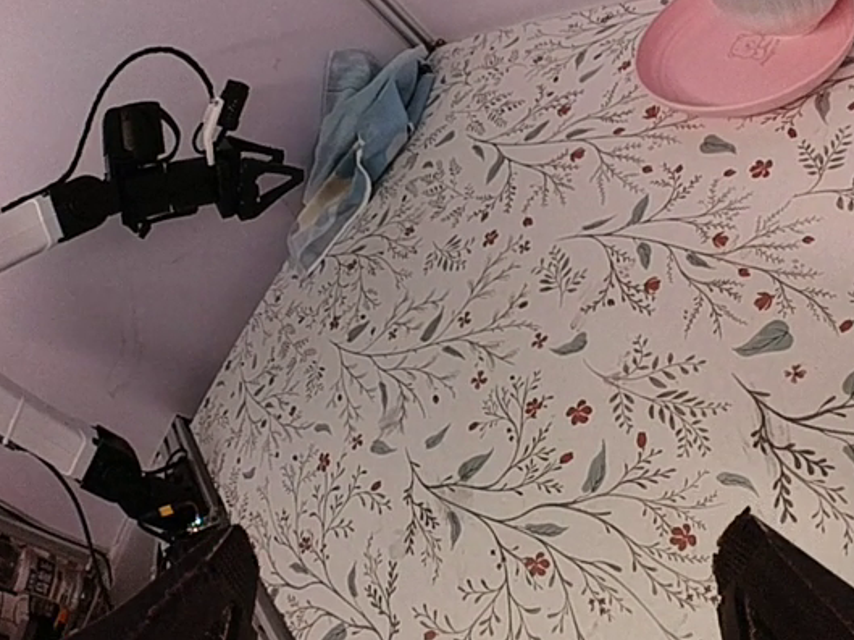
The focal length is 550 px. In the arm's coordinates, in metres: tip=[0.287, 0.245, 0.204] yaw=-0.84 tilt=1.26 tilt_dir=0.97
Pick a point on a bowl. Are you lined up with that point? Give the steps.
Bowl: pixel (791, 10)
Spot straight below the gripper: (739, 606)
Offset right in the picture ≈ 0.173 m
Offset up in the picture ≈ 0.320 m
Picture right, in the arm's axes = (cos(yaw), sin(yaw)) = (cos(-0.84), sin(-0.84)) = (0.667, -0.745)
Picture up, in the arm's axes = (-sin(yaw), cos(yaw)) = (0.745, 0.667)
Move = offset right × picture right + offset up × picture up = 0.173 × (0.667, -0.745) + 0.320 × (0.745, 0.667) = (0.354, 0.085) m
New position = tip + move = (0.287, 0.245) + (0.354, 0.085) = (0.641, 0.330) m
Distance to move = √(0.354² + 0.085²) = 0.364 m
Lined up (within 0.02 m)? 0.364 ≥ 0.02, so no
